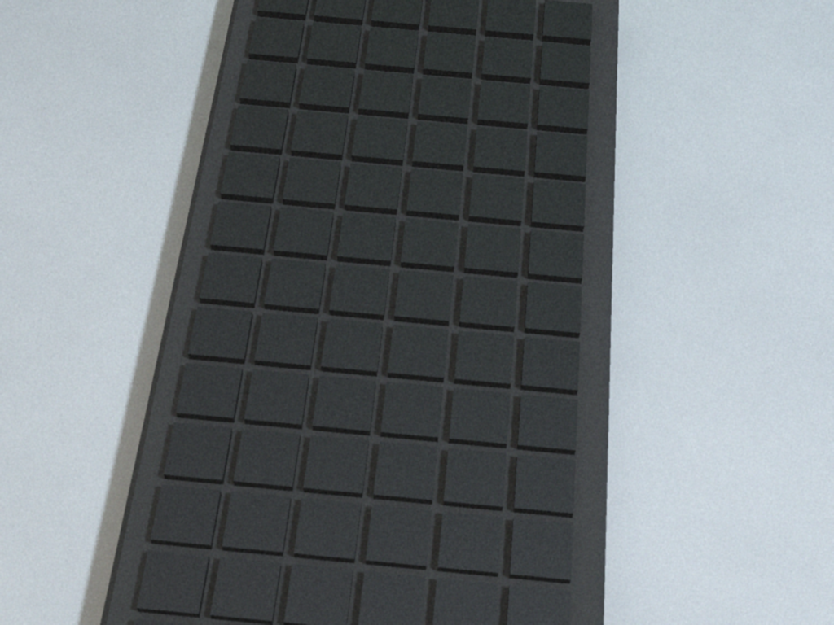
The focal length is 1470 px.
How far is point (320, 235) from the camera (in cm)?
44.1
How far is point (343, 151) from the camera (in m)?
0.461
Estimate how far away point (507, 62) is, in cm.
47.9
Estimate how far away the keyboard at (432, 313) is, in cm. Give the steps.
Physical size ~ 13.0 cm
Endpoints: (168, 307), (611, 318)
Size in pixels = sqrt((611 - 168)**2 + (318 - 307)**2) = 443 px
Distance from the camera = focal length * physical size / size in pixels = 1470 * 13.0 / 443 = 43.1 cm
